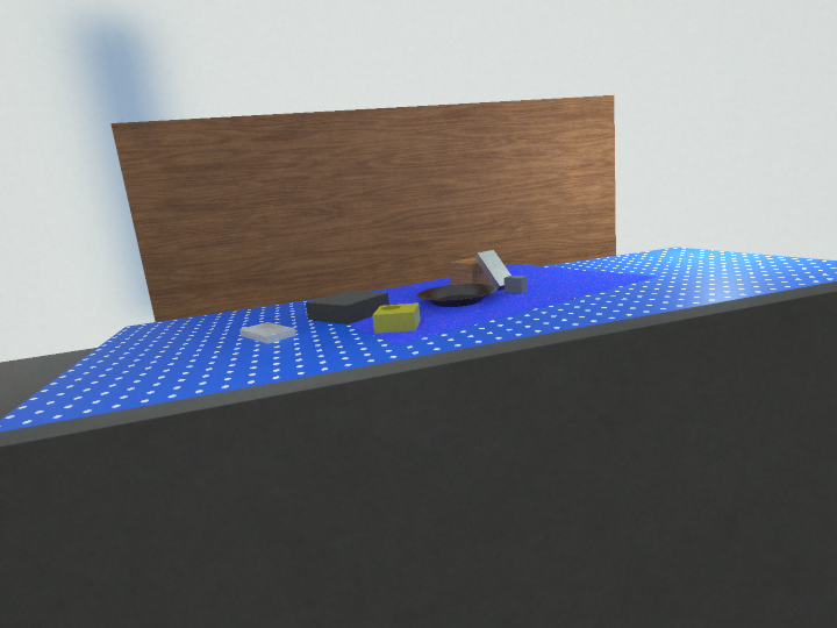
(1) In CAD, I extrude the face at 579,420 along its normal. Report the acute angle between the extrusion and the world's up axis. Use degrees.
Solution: 90 degrees
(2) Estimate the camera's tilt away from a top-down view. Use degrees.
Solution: 77 degrees
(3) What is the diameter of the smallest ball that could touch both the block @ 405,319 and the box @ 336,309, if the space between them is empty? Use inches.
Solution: 2.0in
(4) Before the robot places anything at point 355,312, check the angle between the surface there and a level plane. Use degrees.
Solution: 90 degrees
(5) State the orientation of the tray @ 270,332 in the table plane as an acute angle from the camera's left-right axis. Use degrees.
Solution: 46 degrees
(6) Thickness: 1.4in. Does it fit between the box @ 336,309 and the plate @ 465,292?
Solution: yes
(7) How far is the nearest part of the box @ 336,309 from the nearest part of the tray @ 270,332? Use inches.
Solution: 2.7in
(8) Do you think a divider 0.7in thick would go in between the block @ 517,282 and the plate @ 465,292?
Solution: yes
